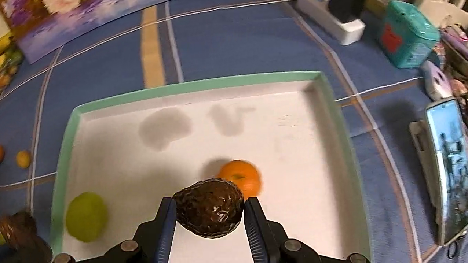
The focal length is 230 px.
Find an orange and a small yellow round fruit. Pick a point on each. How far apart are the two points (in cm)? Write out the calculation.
Orange: at (240, 172), depth: about 17.3 cm
Small yellow round fruit: at (24, 157), depth: about 24.1 cm
Difference across the image: about 28.6 cm
Depth difference = 24.1 - 17.3 = 6.8 cm
Distance = sqrt(difference across the image^2 + depth difference^2) = sqrt(28.6^2 + 6.8^2) = 29.4 cm
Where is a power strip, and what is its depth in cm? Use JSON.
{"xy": [313, 2], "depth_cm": 26.6}
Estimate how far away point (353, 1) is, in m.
0.199
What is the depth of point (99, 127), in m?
0.251
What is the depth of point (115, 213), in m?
0.205
